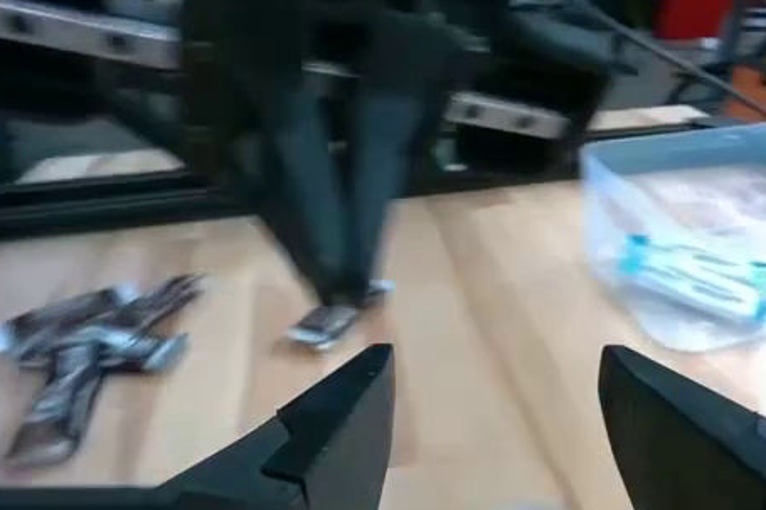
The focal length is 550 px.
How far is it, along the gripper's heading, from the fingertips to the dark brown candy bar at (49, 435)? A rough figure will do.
about 12 centimeters

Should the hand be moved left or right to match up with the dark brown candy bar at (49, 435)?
left

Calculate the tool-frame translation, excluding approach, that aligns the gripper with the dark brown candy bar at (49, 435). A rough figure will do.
20 centimeters to the left; 10 centimeters down

